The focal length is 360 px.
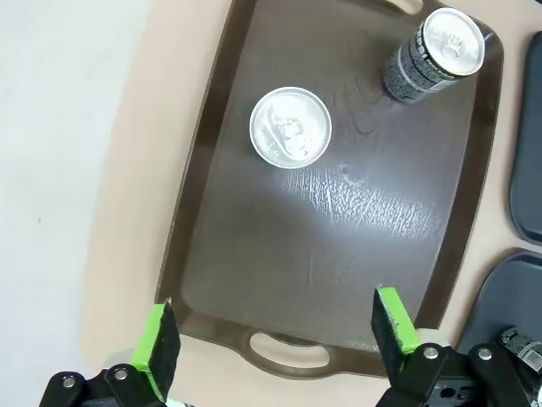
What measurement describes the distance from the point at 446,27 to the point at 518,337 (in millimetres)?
344

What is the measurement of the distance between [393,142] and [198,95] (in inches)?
7.68

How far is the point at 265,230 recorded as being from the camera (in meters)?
0.35

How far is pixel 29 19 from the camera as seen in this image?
1.077ft

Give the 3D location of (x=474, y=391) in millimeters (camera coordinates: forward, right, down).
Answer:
(79, 57, 52)

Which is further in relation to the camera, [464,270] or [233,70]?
[464,270]

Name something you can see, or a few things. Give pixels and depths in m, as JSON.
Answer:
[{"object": "brown tray", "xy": [235, 250], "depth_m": 0.349}]

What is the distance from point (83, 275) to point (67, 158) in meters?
0.13

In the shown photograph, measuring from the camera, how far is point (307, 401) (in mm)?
375

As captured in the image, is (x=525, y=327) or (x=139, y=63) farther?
(x=525, y=327)

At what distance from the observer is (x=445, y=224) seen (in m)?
0.35

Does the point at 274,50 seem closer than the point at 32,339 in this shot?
Yes

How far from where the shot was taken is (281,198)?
1.126 ft

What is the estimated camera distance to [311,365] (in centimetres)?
35.1

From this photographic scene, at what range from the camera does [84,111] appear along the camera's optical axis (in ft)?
1.11

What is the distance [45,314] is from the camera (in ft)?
1.20

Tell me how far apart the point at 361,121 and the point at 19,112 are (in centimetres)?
38.1

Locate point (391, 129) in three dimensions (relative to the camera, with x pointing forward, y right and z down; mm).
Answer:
(336, 118, -72)
